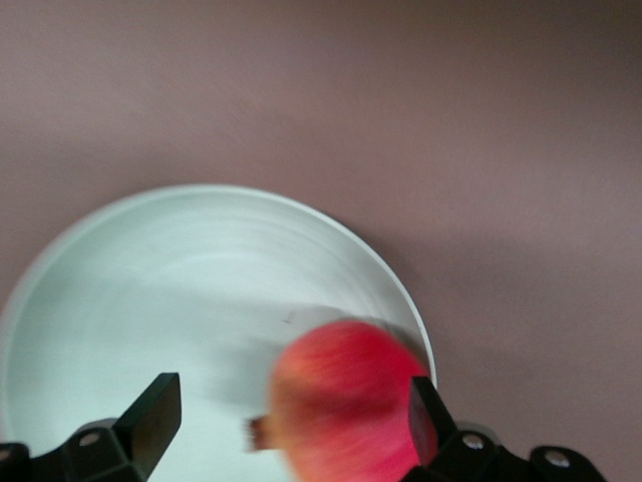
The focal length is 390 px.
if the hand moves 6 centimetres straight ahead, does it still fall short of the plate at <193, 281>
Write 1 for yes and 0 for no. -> 0
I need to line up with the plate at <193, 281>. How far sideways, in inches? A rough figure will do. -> 2 inches to the left, more or less.
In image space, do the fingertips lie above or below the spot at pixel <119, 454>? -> The fingertips appear above the spot at pixel <119, 454> in the photo.
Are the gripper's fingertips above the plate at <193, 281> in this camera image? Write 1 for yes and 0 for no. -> 0.
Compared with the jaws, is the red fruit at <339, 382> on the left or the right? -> Should be right.
